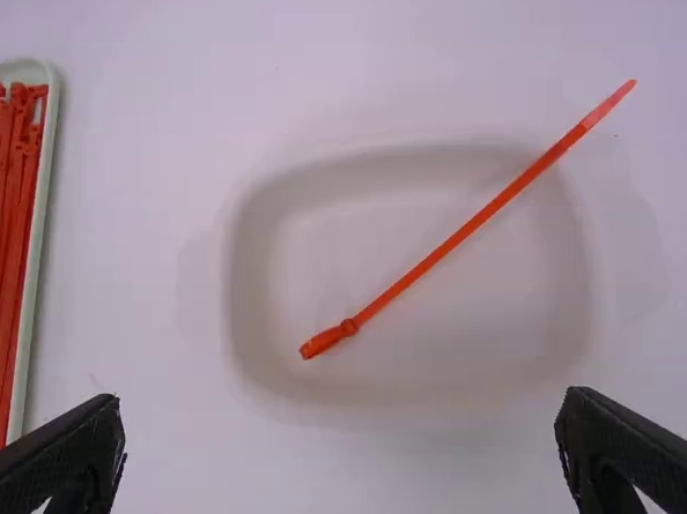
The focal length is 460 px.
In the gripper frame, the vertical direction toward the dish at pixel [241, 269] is down.
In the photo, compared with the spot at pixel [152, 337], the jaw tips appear lower.
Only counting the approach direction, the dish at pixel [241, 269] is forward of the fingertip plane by 155 millimetres.
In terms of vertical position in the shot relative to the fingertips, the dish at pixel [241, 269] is further up.
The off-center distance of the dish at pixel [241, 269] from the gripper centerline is 57 millimetres left.
